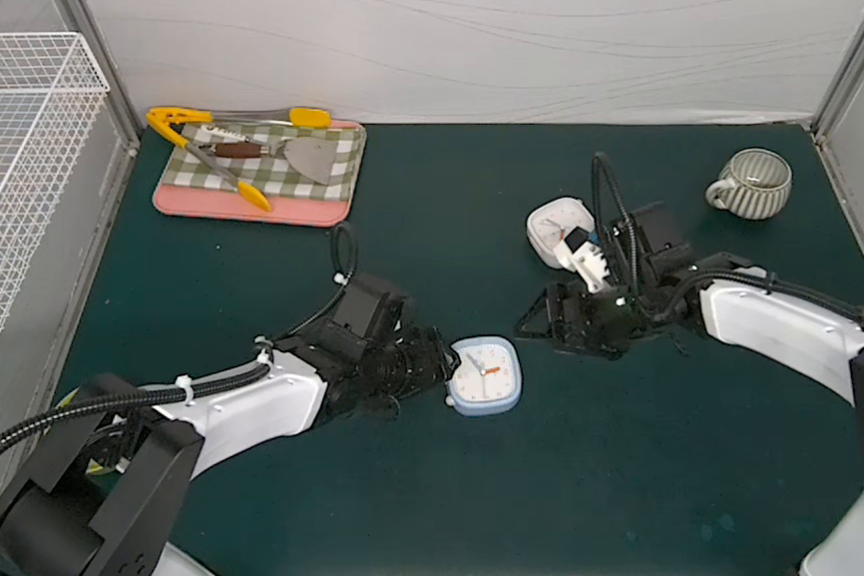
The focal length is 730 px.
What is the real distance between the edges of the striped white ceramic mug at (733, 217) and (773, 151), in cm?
13.0
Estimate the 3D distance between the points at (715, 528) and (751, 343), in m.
0.32
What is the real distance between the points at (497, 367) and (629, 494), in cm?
21.1
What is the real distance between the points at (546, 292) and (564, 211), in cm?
28.2
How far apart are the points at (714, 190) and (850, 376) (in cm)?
59.9
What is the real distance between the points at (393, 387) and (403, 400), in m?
0.02
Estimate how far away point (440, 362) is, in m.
0.83
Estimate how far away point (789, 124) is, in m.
1.26
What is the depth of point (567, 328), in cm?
81.0
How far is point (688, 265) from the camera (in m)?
0.72
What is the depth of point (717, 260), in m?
0.71
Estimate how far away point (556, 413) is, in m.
0.92
